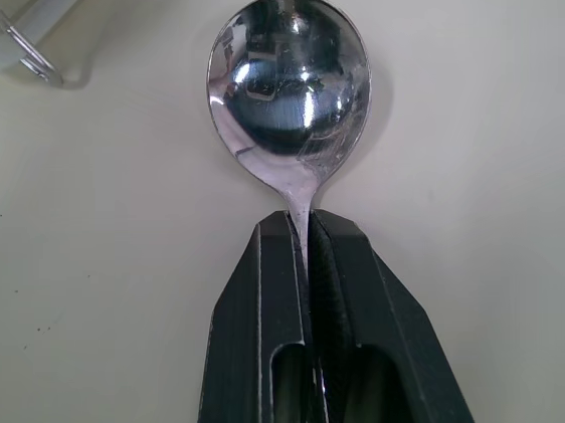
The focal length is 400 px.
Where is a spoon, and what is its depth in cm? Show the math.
Position in the image: (289, 71)
Edge pixels: (208, 100), (350, 152)
Span in the image = sqrt((350 - 208)^2 + (152 - 100)^2) = 151 px
True span ≈ 3.8 cm
Distance = focal length * true span / span in the image = 400 * 3.8 / 151 = 10.1 cm
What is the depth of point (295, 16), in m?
0.102
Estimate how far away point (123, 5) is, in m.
0.127
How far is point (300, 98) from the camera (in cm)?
10.1
